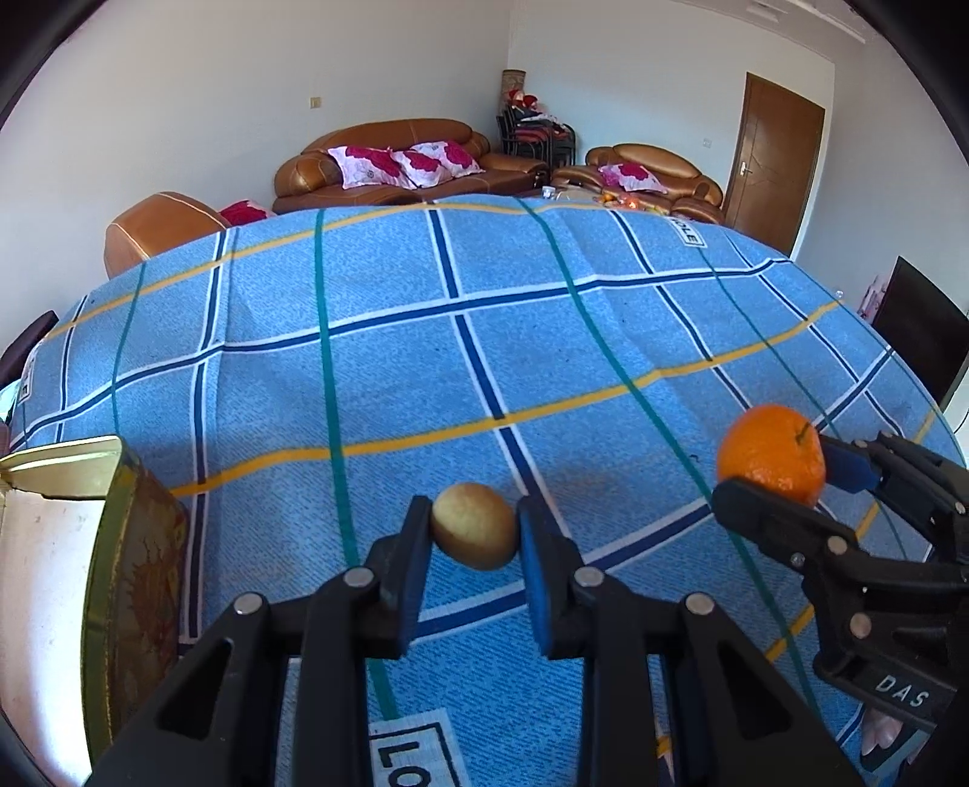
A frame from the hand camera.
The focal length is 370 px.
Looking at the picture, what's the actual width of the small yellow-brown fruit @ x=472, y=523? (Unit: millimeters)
25 millimeters, roughly.
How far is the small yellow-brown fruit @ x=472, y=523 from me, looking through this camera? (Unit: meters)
I'd say 0.103 meters.
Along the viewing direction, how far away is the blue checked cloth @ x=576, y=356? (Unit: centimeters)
It's roughly 20.6 centimeters from the lens.
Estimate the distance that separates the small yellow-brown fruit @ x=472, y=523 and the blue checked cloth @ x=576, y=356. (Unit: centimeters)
13.5 centimeters or so.
